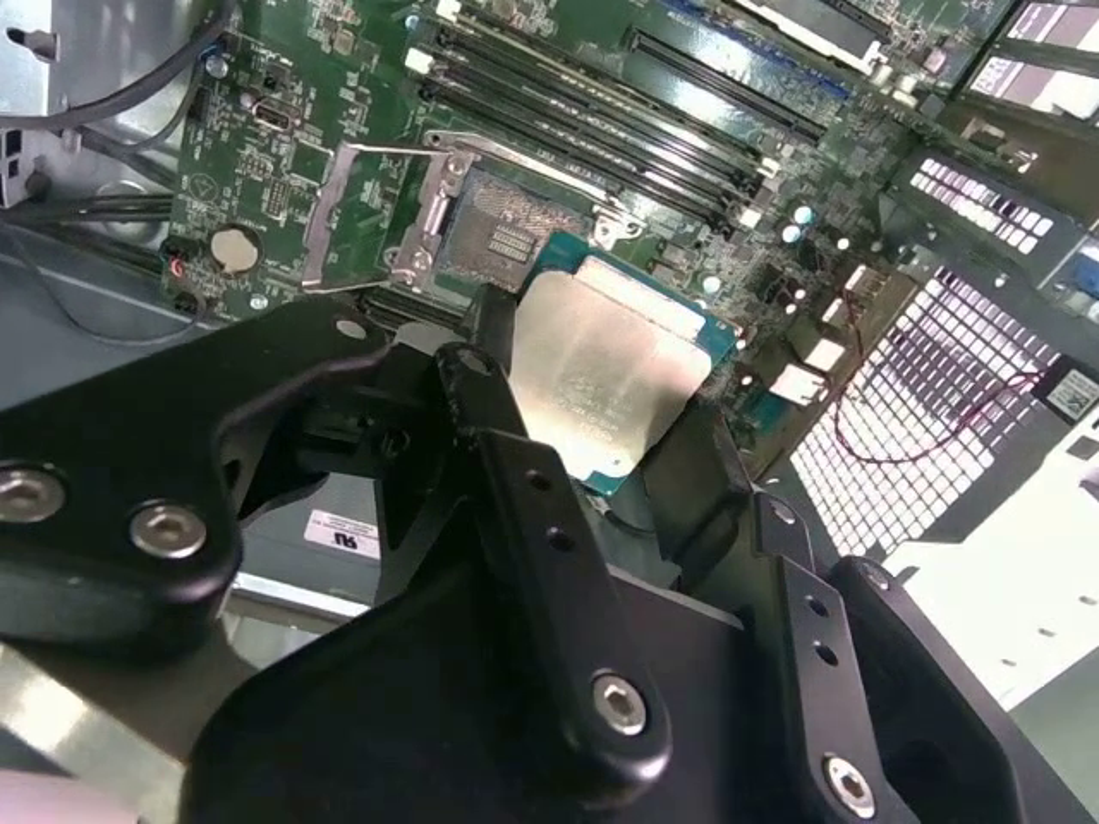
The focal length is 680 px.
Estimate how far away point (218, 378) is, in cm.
8.1
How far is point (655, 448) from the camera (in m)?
0.153
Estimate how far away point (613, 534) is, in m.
0.330
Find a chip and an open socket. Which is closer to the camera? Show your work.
Chip: pixel (610, 376), depth ~ 14.4 cm
Open socket: pixel (516, 224), depth ~ 30.4 cm
Depths: 14.4 < 30.4
Answer: chip
